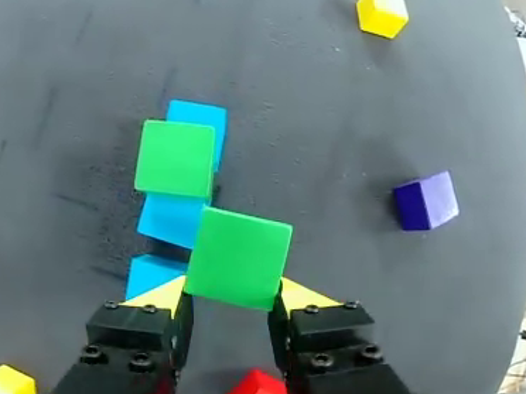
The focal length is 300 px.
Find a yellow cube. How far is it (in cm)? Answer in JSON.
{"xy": [381, 6], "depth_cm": 17.6}
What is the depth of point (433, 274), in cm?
16.8
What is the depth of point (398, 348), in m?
0.157
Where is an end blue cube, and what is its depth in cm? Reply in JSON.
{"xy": [429, 204], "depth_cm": 14.7}
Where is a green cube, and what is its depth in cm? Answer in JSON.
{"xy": [239, 253], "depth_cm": 9.3}
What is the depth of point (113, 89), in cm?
18.7
